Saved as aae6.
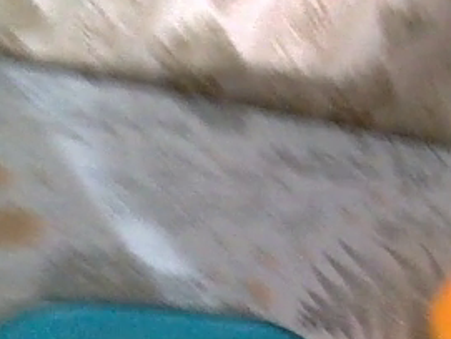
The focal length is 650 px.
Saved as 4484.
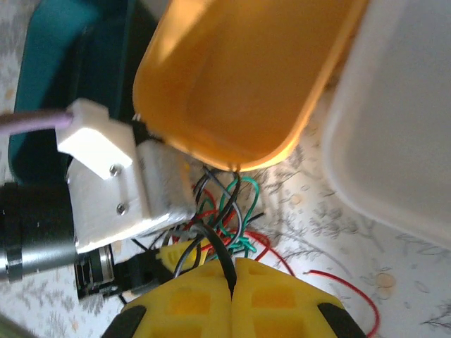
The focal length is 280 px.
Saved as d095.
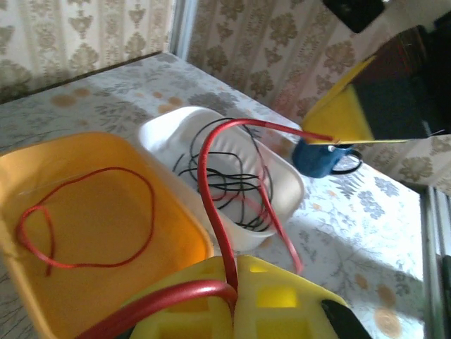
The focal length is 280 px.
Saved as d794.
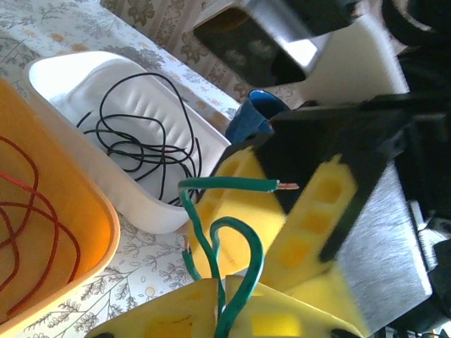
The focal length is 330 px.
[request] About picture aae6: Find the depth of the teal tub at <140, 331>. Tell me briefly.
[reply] Close to 26.6 centimeters.
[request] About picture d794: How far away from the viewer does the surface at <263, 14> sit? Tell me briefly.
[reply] 11.3 centimeters, roughly.
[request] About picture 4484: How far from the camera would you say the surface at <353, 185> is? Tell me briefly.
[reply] About 23.3 centimeters.
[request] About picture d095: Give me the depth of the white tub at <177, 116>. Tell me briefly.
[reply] Depth: 44.9 centimeters.
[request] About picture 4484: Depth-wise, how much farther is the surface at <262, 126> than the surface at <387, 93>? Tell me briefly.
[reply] Roughly 3.9 centimeters.
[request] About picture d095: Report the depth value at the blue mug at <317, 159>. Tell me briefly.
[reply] That's 49.4 centimeters.
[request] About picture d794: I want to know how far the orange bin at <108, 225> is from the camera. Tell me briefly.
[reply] That's 26.3 centimeters.
